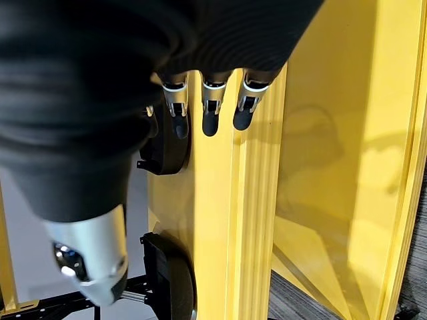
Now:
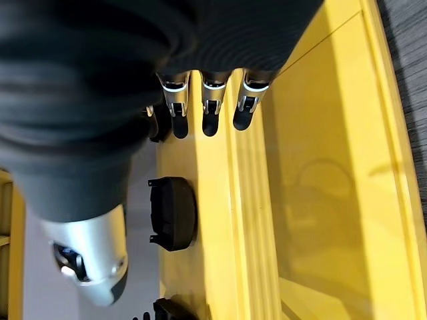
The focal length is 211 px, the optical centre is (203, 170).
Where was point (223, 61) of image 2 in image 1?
on the gripper
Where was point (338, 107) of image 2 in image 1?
[369, 25]
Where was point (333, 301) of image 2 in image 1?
[312, 233]
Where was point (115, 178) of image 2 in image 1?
on the gripper
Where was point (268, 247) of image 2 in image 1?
[269, 181]
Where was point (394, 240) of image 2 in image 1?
[390, 182]
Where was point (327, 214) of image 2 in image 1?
[326, 153]
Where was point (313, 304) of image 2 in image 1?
[292, 234]
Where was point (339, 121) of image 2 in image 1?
[366, 44]
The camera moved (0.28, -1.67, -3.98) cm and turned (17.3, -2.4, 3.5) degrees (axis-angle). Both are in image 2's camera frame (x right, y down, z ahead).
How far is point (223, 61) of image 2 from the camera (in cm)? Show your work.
In image 1: it moves with the camera, so can't triangulate
Estimated depth ≈ 7.3 cm
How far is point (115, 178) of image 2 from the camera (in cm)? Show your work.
In image 1: it moves with the camera, so can't triangulate
Estimated depth ≈ 7.2 cm
